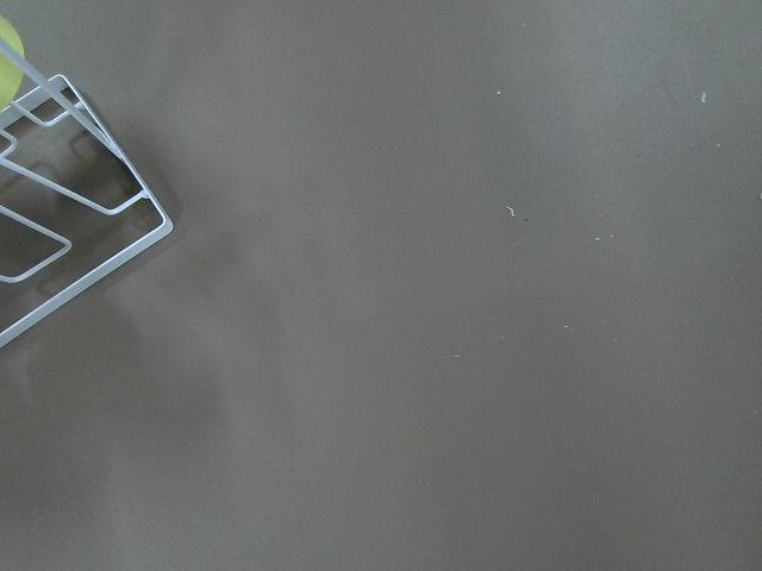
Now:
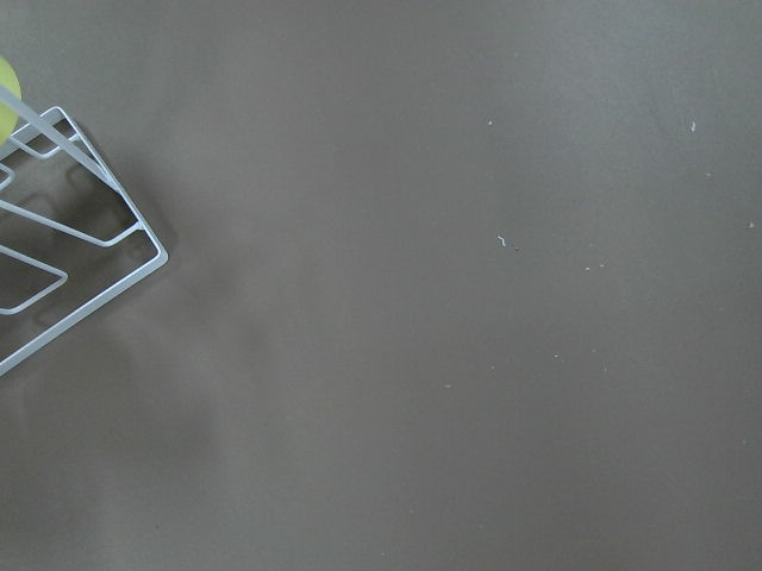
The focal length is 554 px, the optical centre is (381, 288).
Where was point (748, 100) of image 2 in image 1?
[758, 71]
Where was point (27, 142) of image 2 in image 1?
[32, 109]
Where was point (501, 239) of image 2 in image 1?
[510, 209]
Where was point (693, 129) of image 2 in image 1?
[703, 99]
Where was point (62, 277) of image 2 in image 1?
[66, 245]
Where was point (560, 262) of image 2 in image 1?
[569, 232]
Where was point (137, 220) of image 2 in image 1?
[142, 189]
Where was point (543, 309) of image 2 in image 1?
[553, 280]
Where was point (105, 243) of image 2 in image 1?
[109, 211]
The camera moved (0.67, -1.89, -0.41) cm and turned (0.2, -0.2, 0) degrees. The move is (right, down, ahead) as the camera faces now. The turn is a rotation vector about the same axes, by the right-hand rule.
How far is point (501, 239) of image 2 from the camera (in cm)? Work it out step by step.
In image 1: (510, 209)
Lens distortion: small
With the camera's turn undone = (510, 209) rotated by (-0.2, 0.2, 0) degrees = (512, 211)
Disparity in y = 211 - 239 = -28 px
Pixels from centre = 211 - 288 = -77 px
Depth = (focal length * move down - pixels from centre * move ahead) / disparity = (554 * (-1.89) - (-77) * (-0.41)) / (-28) = (-1047.06 - 31.57) / (-28) = -1078.63 / (-28) = 38.5 cm
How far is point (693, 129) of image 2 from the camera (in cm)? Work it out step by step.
In image 1: (703, 99)
Lens distortion: small
With the camera's turn undone = (703, 99) rotated by (-0.2, 0.2, 0) degrees = (705, 101)
Disparity in y = 101 - 129 = -28 px
Pixels from centre = 101 - 288 = -187 px
Depth = (focal length * move down - pixels from centre * move ahead) / disparity = (554 * (-1.89) - (-187) * (-0.41)) / (-28) = (-1047.06 - 76.67) / (-28) = -1123.73 / (-28) = 40.1 cm
